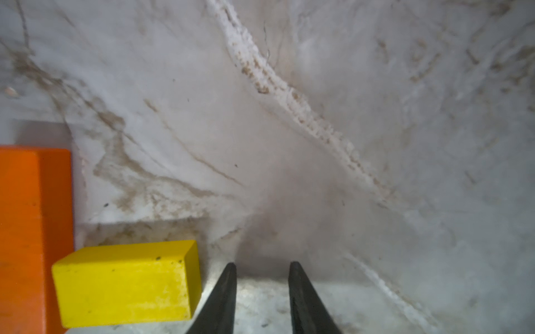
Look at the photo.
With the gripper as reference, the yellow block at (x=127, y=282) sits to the left.
